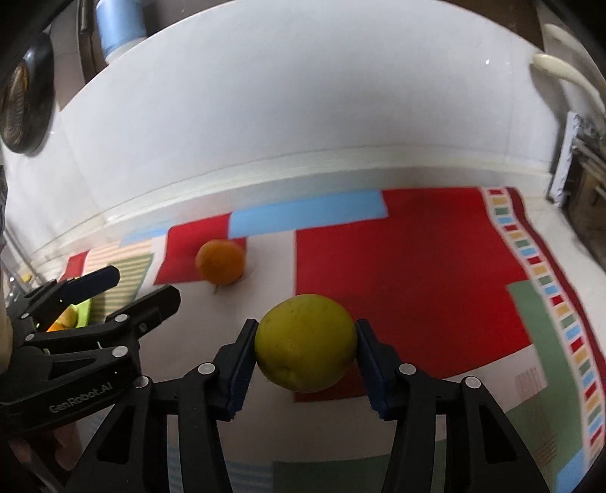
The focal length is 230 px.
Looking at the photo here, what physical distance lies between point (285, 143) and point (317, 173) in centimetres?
4.7

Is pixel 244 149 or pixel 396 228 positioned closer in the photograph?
pixel 396 228

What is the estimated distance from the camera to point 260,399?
122 mm

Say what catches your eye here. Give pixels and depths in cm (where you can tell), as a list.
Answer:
- large yellow-green citrus [306,342]: 8.9 cm
- blue-white bottle [119,28]
- dark pan [25,94]

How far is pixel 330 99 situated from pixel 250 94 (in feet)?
0.25

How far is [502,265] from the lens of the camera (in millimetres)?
157

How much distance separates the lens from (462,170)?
0.21 meters

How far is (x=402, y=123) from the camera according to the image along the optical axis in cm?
20.1

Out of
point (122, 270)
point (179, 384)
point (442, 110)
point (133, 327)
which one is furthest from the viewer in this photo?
point (122, 270)

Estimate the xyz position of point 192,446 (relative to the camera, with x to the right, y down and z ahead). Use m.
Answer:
(-0.028, 0.046, 0.039)

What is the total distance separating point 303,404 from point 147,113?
30.6cm

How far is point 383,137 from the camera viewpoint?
21.4 centimetres

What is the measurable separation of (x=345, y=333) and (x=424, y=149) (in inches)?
9.03

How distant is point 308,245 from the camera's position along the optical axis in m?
0.21

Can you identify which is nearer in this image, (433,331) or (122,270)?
(433,331)

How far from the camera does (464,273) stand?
15.9 centimetres

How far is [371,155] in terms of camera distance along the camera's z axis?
8.80 inches

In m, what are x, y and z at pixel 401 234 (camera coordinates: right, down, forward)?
(0.085, -0.023, 0.195)
